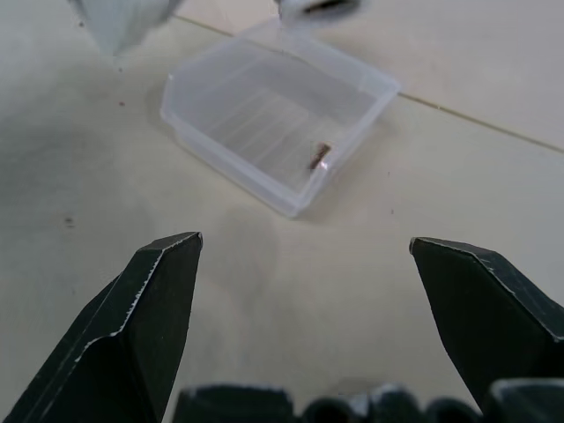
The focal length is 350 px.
**Question:** Identify the one closer to the camera: pixel 174,246 or pixel 252,310.
**Answer:** pixel 174,246

**Question:** How far does the camera sit from pixel 310,149, in inches? Roughly is fine. Digits only.
**Answer:** 9

**Question:** From this vantage point, how far off is pixel 172,252, in inches? Roughly is fine. Digits only.
**Answer:** 3

**Question:** Which is the far one, pixel 180,270 or pixel 518,367?
**Answer:** pixel 180,270

**Question:** Tell me how far it is between pixel 172,252 and pixel 518,367. (Unit: inches) Roughly is fine. Digits only.
**Answer:** 3

**Question:** How far is it from pixel 252,310 over to pixel 174,246, in inches? Roughly is fine. Digits only.
**Answer:** 3

**Question:** What distance is there between pixel 99,297 and pixel 310,149, in inches? Roughly is fine. Digits only.
**Answer:** 7

